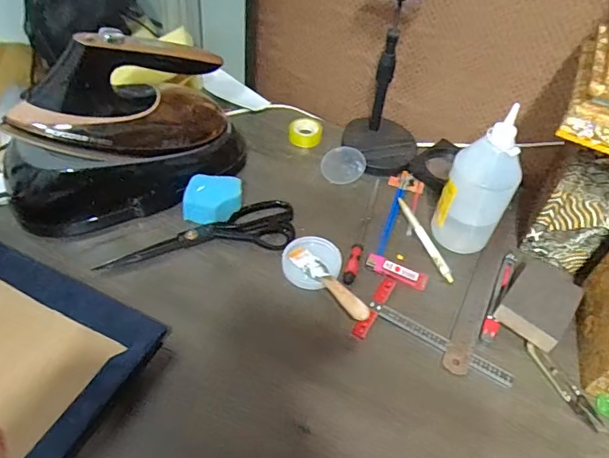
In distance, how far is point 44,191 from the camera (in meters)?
0.56

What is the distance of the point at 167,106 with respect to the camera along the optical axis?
1.989 ft

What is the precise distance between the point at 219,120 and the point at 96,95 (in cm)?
16.1

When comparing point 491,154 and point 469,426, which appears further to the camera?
point 491,154

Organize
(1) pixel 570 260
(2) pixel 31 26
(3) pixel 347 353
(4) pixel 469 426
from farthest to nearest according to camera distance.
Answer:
(2) pixel 31 26 → (1) pixel 570 260 → (3) pixel 347 353 → (4) pixel 469 426

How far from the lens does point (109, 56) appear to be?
51.3cm

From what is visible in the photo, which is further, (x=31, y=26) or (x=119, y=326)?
(x=31, y=26)

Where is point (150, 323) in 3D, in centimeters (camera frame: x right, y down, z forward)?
(-15.6, 9.5, 47.0)

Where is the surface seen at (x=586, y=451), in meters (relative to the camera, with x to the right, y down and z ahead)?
(0.269, 0.212, 0.434)

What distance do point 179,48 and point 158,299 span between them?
0.971 feet

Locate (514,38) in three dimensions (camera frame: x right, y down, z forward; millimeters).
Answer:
(269, -243, 584)

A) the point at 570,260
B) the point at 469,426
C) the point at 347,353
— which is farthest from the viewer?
the point at 570,260

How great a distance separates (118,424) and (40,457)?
65 millimetres

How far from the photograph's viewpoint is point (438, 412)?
0.45 meters

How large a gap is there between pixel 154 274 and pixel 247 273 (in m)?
0.11

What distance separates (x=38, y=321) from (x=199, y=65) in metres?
0.34

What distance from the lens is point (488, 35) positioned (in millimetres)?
596

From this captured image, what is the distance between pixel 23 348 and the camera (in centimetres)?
44.5

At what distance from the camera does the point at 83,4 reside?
69.7 centimetres

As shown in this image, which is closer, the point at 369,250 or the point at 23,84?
the point at 369,250

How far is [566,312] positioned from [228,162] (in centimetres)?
46.0

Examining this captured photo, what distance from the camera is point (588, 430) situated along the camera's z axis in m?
0.45

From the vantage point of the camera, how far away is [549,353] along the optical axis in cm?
49.8
